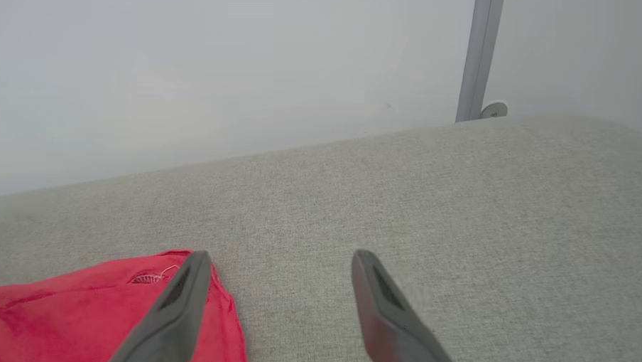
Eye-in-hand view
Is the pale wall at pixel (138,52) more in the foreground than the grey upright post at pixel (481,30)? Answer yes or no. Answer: yes
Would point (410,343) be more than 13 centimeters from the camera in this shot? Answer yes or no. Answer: no
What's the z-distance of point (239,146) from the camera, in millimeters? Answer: approx. 557 millimeters
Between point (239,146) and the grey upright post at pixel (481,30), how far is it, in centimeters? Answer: approx. 38.9 centimeters
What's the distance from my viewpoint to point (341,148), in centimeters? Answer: approx. 38.9 centimeters
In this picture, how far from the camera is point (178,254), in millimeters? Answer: approx. 267 millimeters
